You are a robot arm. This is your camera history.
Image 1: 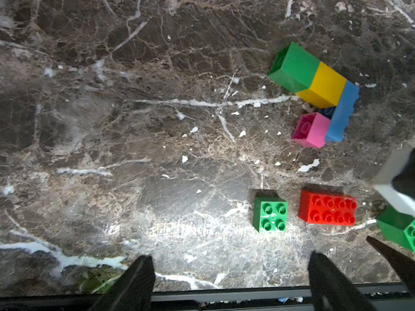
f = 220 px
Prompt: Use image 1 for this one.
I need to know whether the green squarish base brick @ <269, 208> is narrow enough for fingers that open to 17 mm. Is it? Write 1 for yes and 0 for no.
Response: 0

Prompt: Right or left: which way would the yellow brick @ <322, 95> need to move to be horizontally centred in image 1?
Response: left

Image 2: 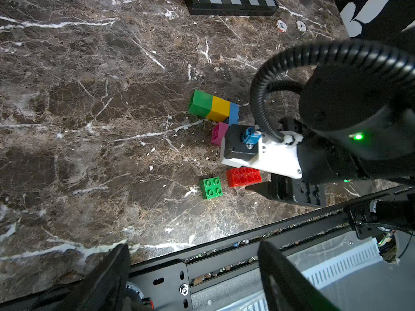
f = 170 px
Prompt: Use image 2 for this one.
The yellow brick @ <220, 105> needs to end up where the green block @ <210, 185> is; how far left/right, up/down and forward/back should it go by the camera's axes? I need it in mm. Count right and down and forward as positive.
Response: -25, 140, -39

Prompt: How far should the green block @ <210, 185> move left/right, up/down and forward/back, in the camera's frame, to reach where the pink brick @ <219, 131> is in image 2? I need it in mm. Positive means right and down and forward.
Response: 19, -91, 25

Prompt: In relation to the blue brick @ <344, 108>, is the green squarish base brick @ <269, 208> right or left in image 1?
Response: left

